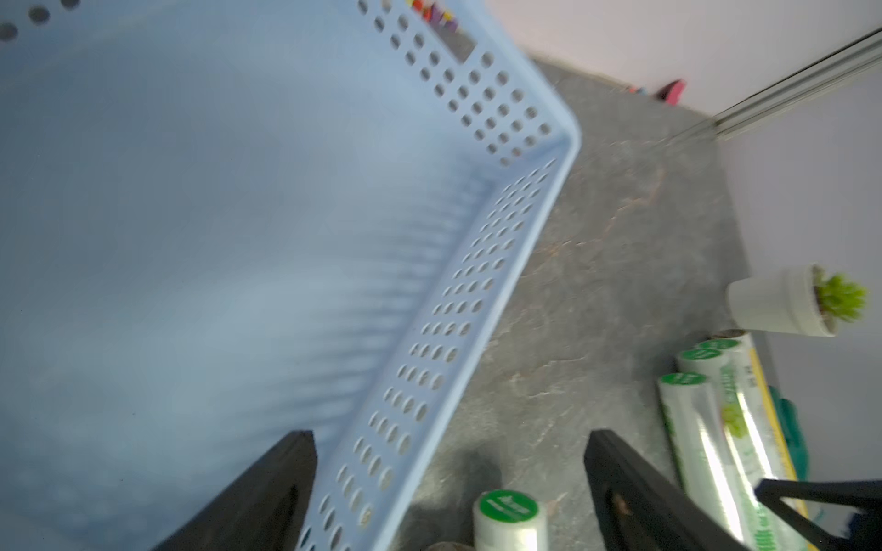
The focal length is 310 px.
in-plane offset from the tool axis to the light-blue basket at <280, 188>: Left by 10.5 centimetres; up by 4.3 centimetres.
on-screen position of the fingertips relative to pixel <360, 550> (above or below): Above.
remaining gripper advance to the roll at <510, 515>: 4.9 centimetres.
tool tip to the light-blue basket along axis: 13.9 centimetres.
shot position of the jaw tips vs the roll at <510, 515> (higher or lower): Higher.
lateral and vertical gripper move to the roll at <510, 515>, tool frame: Right by 4.3 centimetres; down by 13.3 centimetres.
